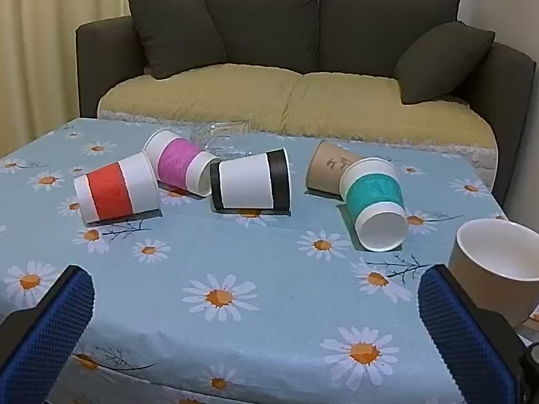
what is distance of the beige cup near (328, 164) to the camera
Answer in a sentence.
Answer:
Judging by eye, the beige cup near (328, 164) is 49.9 cm from the camera.
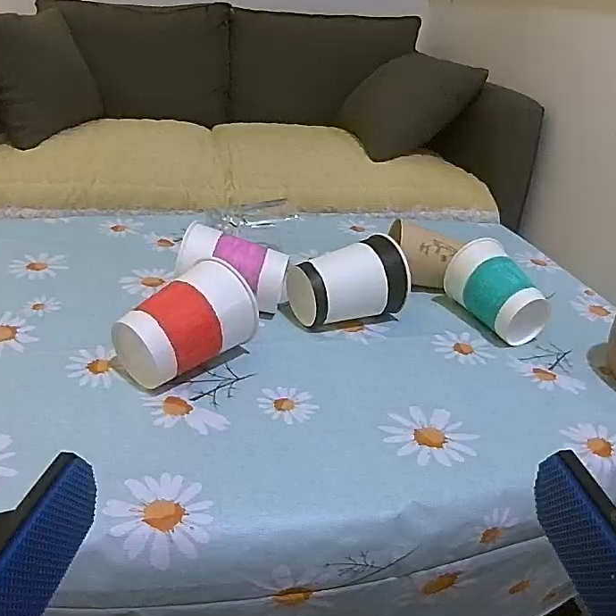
what is distance of the teal-sleeved cup to the camera
Answer in a sentence.
Answer:
Judging by eye, the teal-sleeved cup is 49.4 cm from the camera.
